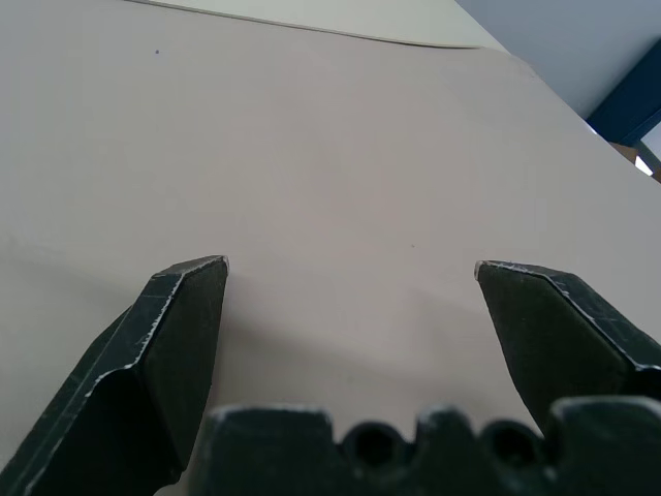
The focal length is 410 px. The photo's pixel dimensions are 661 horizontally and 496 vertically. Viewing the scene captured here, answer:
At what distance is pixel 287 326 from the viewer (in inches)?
4.17

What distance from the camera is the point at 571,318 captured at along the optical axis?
68 mm

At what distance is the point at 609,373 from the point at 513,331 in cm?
2.6

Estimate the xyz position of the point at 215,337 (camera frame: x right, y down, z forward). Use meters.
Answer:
(-0.023, 0.019, 0.087)

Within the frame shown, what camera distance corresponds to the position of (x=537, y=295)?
7.7cm

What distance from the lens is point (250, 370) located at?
9.4 centimetres

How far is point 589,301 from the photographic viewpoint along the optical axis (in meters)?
0.069

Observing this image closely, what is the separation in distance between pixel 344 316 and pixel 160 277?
53 millimetres

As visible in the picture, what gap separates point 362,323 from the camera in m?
0.111

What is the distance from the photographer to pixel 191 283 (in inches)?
2.98

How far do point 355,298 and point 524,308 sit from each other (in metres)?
0.047

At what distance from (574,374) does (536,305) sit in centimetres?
1.4

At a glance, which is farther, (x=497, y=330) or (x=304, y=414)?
(x=497, y=330)

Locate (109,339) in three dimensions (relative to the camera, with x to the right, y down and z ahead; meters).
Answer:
(-0.033, 0.014, 0.062)

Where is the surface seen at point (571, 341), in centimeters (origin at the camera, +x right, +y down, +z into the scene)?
(4.1, 1.6, 6.8)

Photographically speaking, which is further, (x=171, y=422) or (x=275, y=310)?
(x=275, y=310)

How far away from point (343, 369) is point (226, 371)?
2.9cm

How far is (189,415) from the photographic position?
2.79 inches

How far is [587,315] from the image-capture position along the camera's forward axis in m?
0.065
